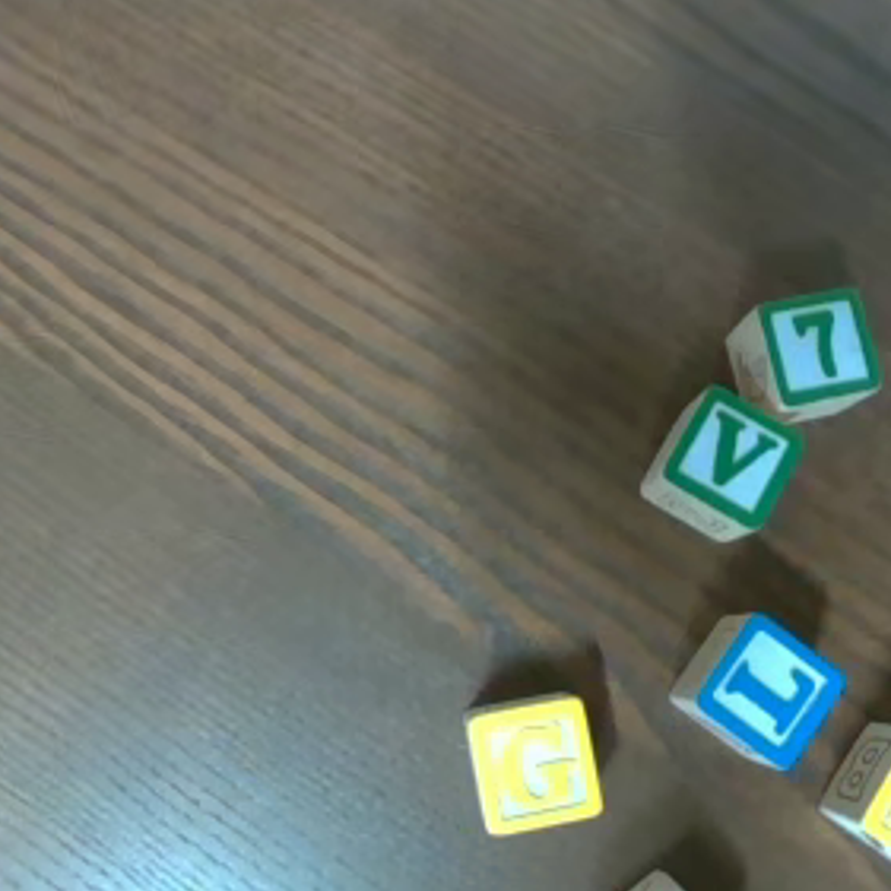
How wide is the yellow cube at (527, 734) from the gripper's point of view?
Answer:
About 0.031 m
